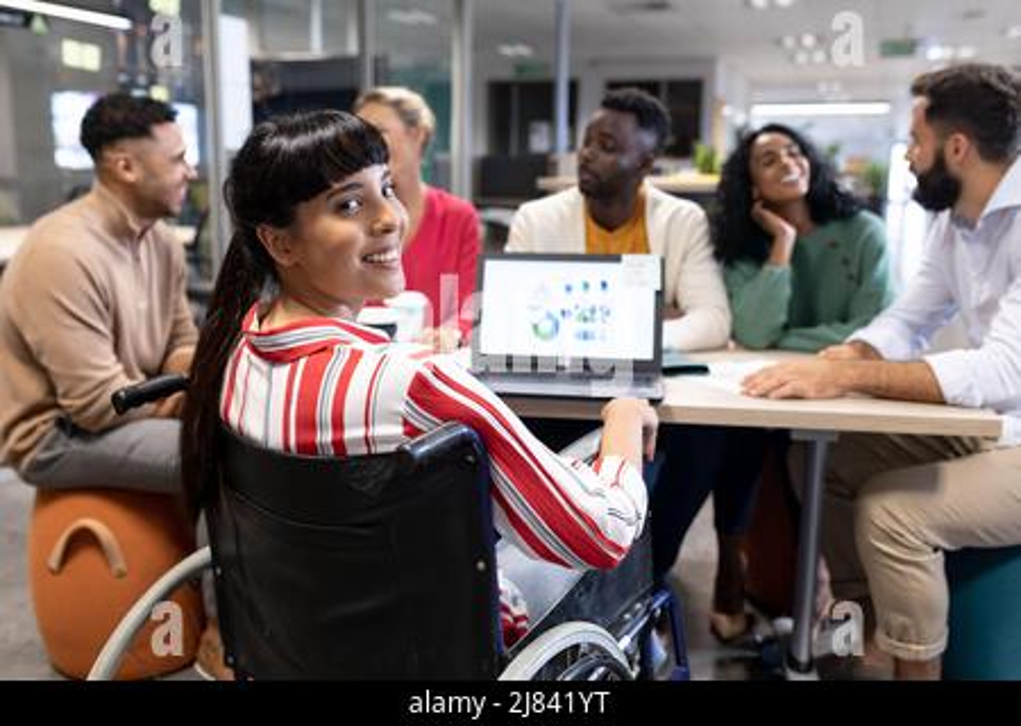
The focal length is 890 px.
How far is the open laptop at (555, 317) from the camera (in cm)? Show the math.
Edge pixels: (473, 327), (663, 327)
Real size ≈ 33.9 cm
Apparent size = 663 − 473 = 190 px
Depth = focal length × real size / apparent size = 890 × 33.9 / 190 = 158.8 cm
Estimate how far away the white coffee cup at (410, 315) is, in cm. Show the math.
Edge pixels: (407, 290), (407, 341)
Real size ≈ 10.3 cm
Apparent size = 341 − 290 = 51 px
Depth = focal length × real size / apparent size = 890 × 10.3 / 51 = 179.7 cm
